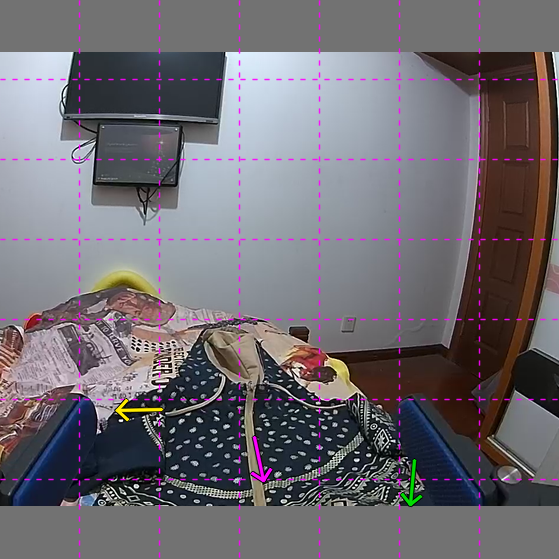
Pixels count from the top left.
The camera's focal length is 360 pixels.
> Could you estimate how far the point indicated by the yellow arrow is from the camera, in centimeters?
57.0 centimetres
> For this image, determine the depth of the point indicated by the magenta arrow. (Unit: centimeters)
43.2 centimetres
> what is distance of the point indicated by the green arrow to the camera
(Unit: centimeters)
33.4 centimetres
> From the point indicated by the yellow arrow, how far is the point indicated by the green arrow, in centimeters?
50.2 centimetres
